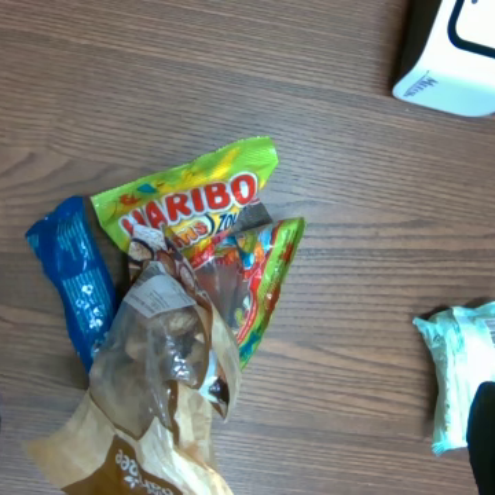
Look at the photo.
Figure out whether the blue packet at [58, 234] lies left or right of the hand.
Left, I think.

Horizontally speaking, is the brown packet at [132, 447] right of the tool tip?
No

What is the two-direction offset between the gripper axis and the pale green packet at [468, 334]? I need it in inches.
The gripper should go 7.8 inches to the right and 6.0 inches down.

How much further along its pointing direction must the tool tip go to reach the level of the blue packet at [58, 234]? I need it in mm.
Around 205 millimetres to go.

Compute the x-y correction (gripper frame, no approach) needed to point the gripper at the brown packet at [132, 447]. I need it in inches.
The in-plane displacement from the gripper axis to the brown packet at [132, 447] amounts to 2.2 inches to the left and 6.1 inches down.

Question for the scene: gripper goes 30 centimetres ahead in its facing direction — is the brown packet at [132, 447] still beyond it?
No

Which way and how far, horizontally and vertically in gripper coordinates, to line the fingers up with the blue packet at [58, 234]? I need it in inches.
To line the gripper up with the blue packet at [58, 234] in its own frame, it should move 4.5 inches to the left and 2.1 inches down.

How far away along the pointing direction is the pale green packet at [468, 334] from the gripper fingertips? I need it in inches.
Something like 8.9 inches.

